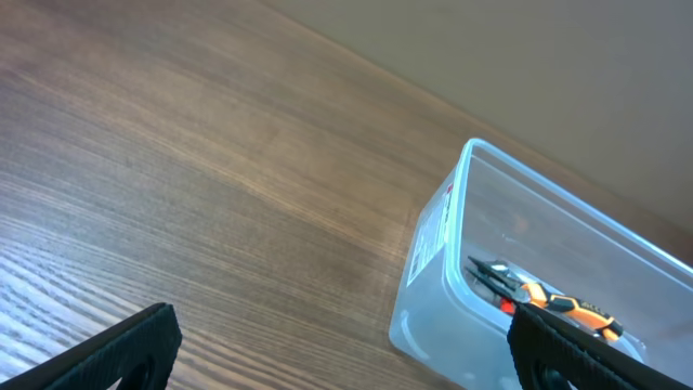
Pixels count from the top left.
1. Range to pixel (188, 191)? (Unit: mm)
276 mm
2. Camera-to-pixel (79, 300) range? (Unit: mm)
198 mm
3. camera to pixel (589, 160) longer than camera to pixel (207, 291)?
Yep
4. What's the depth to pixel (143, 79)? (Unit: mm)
339 mm
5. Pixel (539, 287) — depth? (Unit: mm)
323 mm
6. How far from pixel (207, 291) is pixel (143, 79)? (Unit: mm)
233 mm
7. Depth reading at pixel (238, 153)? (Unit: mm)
327 mm
